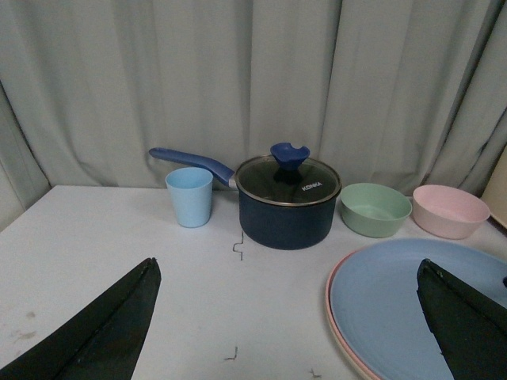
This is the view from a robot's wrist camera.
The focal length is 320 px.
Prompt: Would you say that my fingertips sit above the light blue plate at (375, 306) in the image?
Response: Yes.

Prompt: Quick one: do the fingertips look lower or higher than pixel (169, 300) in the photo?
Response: In the photo, the fingertips appear higher than pixel (169, 300).

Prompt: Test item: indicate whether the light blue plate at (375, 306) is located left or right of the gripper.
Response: I'm going with right.

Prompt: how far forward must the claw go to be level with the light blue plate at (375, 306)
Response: About 19.3 cm, forward only.

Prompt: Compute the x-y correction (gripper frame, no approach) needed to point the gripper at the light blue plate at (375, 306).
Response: You'd move 14.5 cm right and 24.9 cm down.

